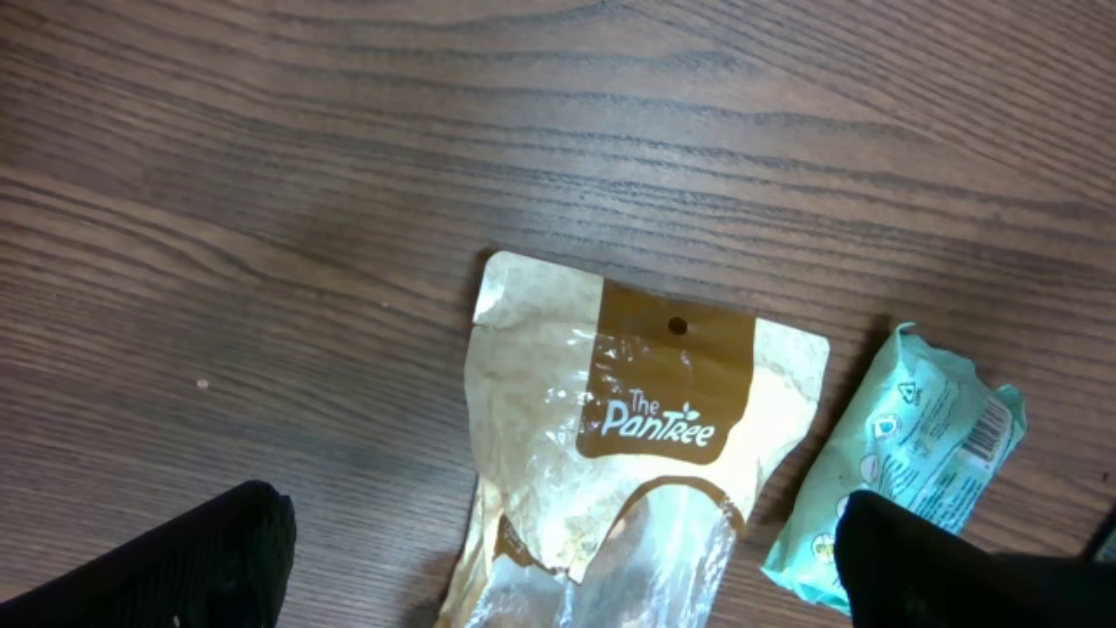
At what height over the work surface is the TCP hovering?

13.7 cm

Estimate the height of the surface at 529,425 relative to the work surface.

3.3 cm

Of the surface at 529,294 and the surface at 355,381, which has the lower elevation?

the surface at 355,381

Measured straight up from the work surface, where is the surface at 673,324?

1.7 cm

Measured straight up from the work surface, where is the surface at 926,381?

2.3 cm

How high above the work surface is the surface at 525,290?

2.4 cm

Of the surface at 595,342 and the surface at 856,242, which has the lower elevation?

the surface at 856,242

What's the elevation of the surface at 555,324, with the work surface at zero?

3.0 cm

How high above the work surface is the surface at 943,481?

2.7 cm

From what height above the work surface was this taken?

22.2 cm

